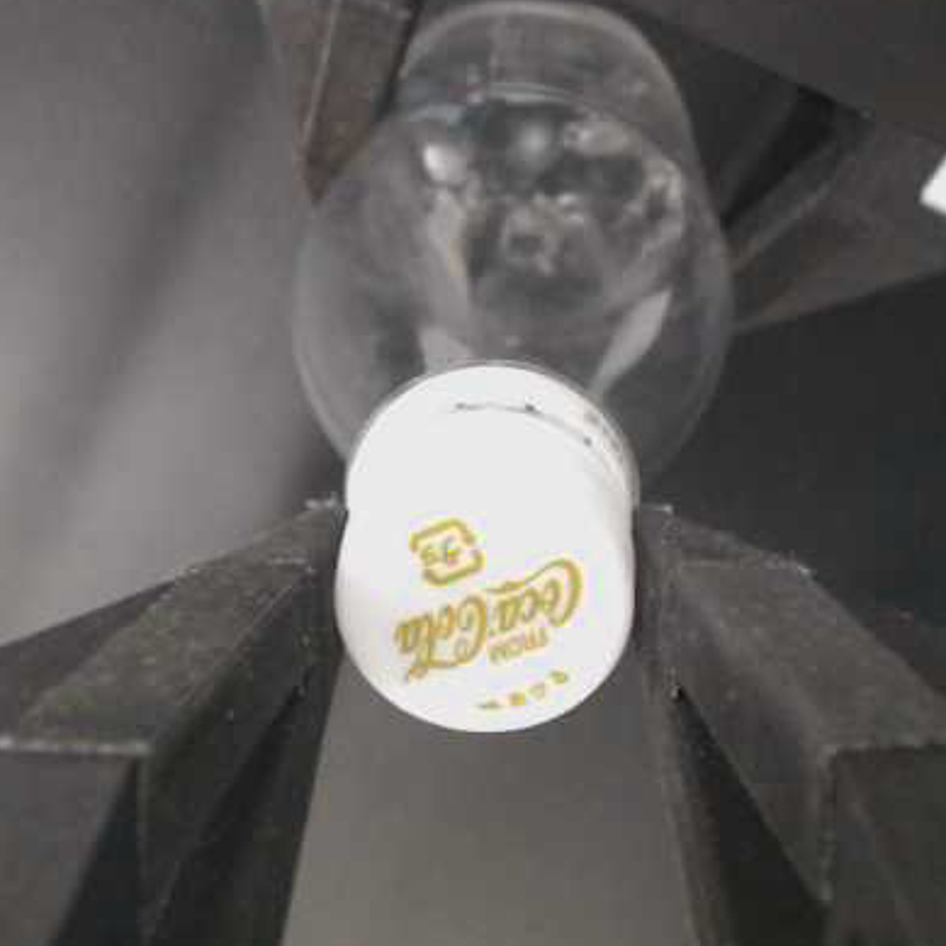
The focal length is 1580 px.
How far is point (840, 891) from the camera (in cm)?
9.2
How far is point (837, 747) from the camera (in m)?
0.091
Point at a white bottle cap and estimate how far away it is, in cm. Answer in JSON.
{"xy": [482, 575], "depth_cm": 14.8}
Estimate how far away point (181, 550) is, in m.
0.374
